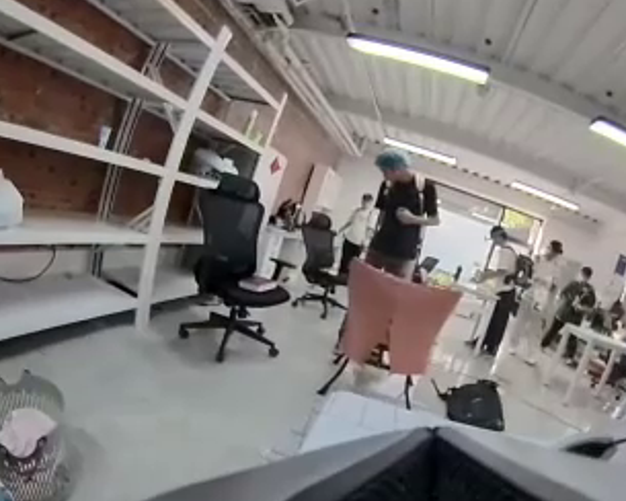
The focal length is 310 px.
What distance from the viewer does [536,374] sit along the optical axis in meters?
2.795

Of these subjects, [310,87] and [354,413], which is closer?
[354,413]

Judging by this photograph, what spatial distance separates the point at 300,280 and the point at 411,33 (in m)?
3.364

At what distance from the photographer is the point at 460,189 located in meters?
4.095

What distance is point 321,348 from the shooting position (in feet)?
8.158

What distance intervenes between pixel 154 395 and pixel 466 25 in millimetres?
3171

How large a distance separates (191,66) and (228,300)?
1.902 meters

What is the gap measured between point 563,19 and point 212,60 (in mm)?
2316

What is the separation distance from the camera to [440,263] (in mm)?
4245

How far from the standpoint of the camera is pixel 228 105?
308.7cm

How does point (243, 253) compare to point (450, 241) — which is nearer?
point (243, 253)

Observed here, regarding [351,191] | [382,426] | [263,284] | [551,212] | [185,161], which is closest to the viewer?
[382,426]

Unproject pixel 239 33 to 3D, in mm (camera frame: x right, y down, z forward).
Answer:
(-813, -2035, 2816)

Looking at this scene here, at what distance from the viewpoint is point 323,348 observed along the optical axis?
2497 mm

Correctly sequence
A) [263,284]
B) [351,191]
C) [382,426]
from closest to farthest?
[382,426], [263,284], [351,191]

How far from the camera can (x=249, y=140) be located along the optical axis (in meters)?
2.617

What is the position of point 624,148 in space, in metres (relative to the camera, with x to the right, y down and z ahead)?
(3.161, -1.236, 2.143)

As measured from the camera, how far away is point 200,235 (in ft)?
8.482

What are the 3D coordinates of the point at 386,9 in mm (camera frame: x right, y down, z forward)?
(469, -2053, 2274)

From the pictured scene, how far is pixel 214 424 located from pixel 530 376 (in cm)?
325.8

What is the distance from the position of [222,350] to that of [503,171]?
4.134 metres

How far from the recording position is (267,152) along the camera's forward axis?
2995mm

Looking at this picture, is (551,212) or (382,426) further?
(551,212)
